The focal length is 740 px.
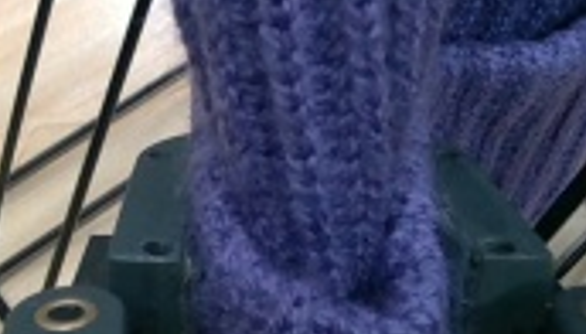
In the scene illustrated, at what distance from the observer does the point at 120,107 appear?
28.7 centimetres

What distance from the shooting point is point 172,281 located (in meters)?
0.073

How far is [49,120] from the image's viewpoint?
11.21 inches

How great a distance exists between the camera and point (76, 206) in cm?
21.9

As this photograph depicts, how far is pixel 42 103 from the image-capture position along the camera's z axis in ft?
0.949

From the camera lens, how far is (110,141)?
281 millimetres

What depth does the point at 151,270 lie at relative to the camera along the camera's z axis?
7.3 cm

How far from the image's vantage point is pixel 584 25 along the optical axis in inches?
3.95
